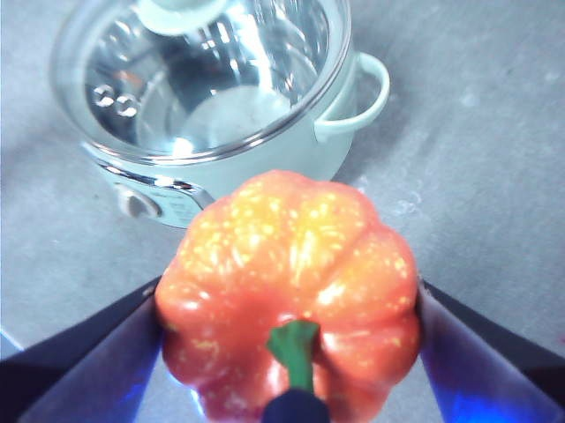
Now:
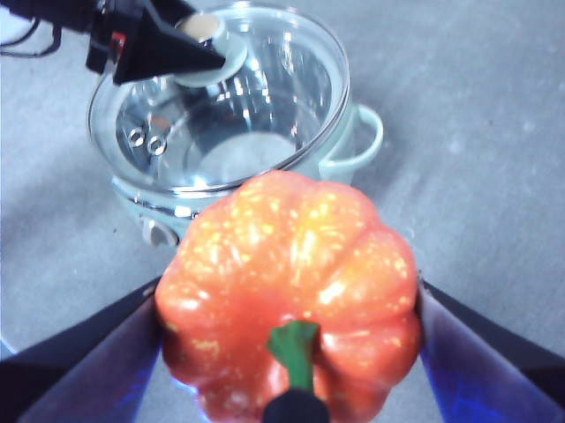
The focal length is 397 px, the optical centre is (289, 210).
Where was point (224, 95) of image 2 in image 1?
[207, 44]
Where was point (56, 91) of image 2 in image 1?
[28, 42]
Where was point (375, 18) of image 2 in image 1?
out of view
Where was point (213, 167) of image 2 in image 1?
[199, 128]
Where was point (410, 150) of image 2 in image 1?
[419, 104]
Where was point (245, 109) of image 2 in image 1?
[233, 59]
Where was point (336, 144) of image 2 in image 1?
[335, 99]
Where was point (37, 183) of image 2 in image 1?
[12, 146]
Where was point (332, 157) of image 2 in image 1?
[330, 115]
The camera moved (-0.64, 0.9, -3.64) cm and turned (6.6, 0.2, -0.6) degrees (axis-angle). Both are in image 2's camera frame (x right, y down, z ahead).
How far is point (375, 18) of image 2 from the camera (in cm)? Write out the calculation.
Match in image 1: out of view, so can't triangulate
Depth by eye ≈ 62.2 cm
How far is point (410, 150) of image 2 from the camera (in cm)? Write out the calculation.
Match in image 1: (419, 104)
Lens distortion: small
Without the rotation = (419, 104) rotated by (-6.6, -0.2, 0.6) degrees = (415, 153)
Disparity in x = 415 - 410 = 5 px, too small to triangulate
Depth by eye ≈ 47.6 cm
